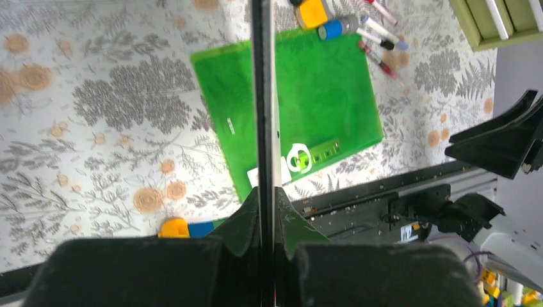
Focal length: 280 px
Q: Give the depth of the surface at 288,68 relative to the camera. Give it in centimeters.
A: 46.0 centimetres
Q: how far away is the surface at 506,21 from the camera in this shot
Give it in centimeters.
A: 56.1 centimetres
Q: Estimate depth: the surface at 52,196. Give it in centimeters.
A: 35.1 centimetres
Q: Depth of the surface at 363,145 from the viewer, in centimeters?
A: 54.9 centimetres
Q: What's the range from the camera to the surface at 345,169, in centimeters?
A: 54.1 centimetres
